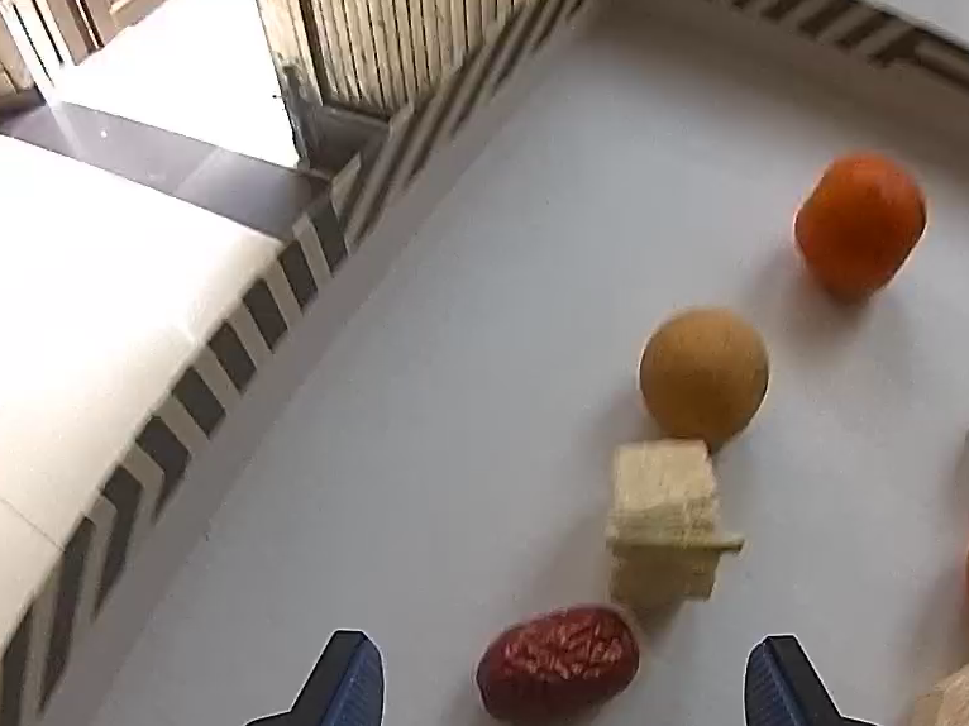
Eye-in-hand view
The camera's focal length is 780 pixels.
Based on the photo, the length of the red date is estimated at 2.9 centimeters.
The distance from the camera to the red date is 12.9 centimeters.
